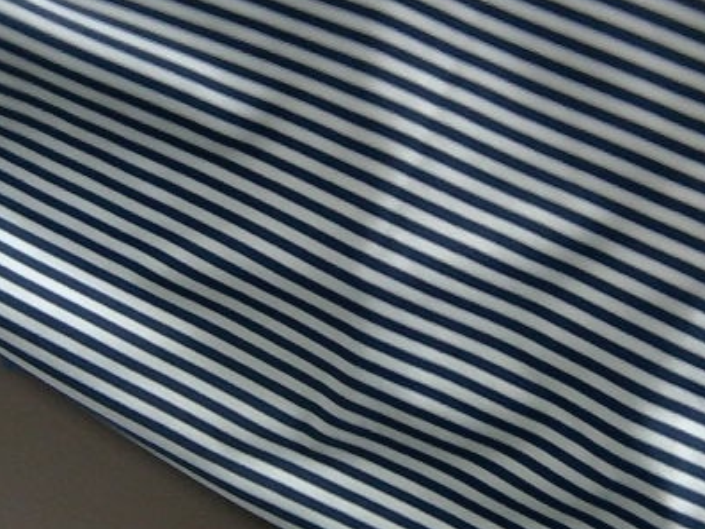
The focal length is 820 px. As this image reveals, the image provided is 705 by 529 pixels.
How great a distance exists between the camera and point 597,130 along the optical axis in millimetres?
208

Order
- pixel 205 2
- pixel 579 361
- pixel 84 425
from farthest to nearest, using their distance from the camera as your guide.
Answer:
1. pixel 84 425
2. pixel 205 2
3. pixel 579 361

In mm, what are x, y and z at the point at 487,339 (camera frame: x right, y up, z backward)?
(36, -20, -217)

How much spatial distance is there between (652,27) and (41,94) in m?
0.170

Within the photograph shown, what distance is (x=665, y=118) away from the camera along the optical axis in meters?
0.204

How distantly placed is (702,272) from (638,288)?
1.6 cm

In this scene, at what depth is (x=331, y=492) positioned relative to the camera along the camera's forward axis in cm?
23.2

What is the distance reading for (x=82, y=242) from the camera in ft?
0.830

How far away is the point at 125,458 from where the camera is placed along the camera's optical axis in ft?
0.823

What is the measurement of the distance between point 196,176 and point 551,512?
0.139 metres

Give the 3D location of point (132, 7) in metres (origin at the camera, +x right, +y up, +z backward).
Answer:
(-0.061, 0.071, -0.238)

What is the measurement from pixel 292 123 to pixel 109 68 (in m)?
0.055

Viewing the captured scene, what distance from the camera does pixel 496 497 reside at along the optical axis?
225 mm

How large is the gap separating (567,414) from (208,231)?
0.367 ft

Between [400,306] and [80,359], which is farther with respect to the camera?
[80,359]

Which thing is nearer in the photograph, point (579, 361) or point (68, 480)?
point (579, 361)

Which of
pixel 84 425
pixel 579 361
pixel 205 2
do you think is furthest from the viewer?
pixel 84 425

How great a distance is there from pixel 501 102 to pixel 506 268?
0.142ft

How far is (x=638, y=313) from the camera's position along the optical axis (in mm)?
207

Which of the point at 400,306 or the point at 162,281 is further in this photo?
the point at 162,281

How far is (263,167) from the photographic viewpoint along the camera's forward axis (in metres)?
0.233

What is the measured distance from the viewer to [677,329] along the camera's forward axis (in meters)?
0.205

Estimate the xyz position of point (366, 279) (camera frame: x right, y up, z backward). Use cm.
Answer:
(0.4, -0.4, -22.1)
